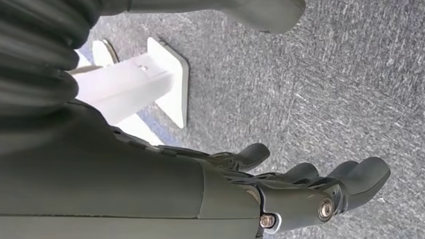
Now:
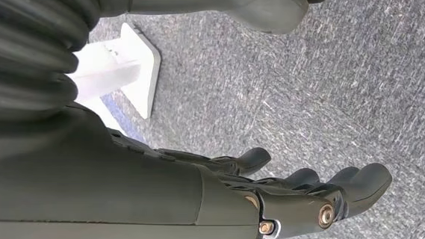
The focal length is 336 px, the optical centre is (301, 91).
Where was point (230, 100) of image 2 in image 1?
[262, 98]
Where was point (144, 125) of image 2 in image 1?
[182, 135]
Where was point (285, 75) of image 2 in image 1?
[315, 64]
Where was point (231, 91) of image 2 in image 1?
[262, 89]
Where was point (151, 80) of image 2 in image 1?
[183, 89]
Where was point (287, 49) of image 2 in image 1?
[313, 37]
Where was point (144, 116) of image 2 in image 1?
[180, 125]
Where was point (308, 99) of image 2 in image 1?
[343, 85]
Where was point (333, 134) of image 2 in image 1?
[374, 117]
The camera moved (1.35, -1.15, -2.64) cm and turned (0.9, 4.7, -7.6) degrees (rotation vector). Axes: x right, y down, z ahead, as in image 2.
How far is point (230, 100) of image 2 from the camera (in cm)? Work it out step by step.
Same point in image 1: (262, 98)
Lens distortion: small
Corrected for the turn = (262, 98) rotated by (-0.9, -4.7, 7.6) degrees = (233, 96)
Shift in y = 96 - 100 = -4 px, too small to triangulate
Depth by eye ≈ 86.0 cm
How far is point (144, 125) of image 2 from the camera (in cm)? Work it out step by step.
Same point in image 1: (182, 135)
Lens distortion: small
Corrected for the turn = (182, 135) rotated by (-0.9, -4.7, 7.6) degrees = (144, 123)
Shift in y = 123 - 125 = -2 px, too small to triangulate
Depth by eye ≈ 116.7 cm
